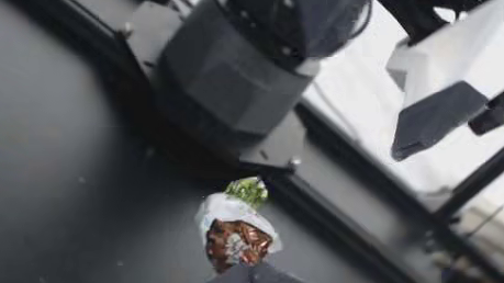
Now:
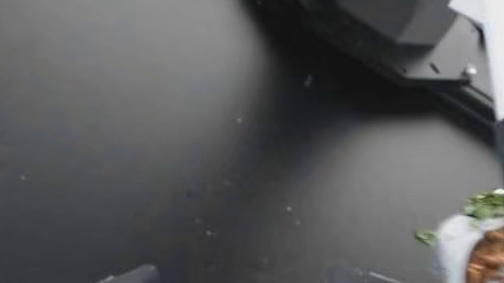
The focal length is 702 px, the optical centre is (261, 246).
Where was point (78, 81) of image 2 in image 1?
out of view
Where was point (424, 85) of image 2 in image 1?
[255, 169]
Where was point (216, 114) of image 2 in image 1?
[61, 173]
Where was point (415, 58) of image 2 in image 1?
[248, 145]
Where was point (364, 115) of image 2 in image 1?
[199, 189]
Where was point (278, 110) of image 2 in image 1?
[120, 176]
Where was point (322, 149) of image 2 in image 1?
[157, 215]
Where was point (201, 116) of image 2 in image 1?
[46, 173]
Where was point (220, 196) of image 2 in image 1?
[57, 247]
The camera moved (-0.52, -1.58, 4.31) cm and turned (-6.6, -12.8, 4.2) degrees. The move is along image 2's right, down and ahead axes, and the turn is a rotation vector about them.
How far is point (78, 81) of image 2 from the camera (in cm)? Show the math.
Match in image 1: out of view, so can't triangulate
Depth: about 40.1 cm
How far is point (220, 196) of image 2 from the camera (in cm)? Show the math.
Match in image 1: (57, 247)
Lens distortion: small
Without the rotation = (57, 247) rotated by (6.6, 12.8, -4.2) degrees = (216, 176)
Parallax in y = 176 - 196 = -20 px
Pixels from centre = 176 - 246 = -70 px
Depth = (focal length * move down - pixels from centre * move ahead) / parallax = (702 * (-1.58) - (-70) * 4.31) / (-20) = (-1109.16 - (-301.7)) / (-20) = -807.46 / (-20) = 40.4 cm
